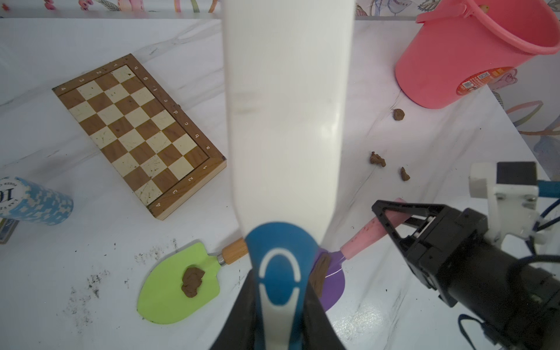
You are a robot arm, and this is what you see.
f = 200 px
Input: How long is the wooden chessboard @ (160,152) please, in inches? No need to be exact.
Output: Approximately 10 inches
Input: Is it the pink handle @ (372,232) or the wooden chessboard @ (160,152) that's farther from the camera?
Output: The wooden chessboard
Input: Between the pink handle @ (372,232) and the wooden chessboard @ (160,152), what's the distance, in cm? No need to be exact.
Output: Approximately 30 centimetres
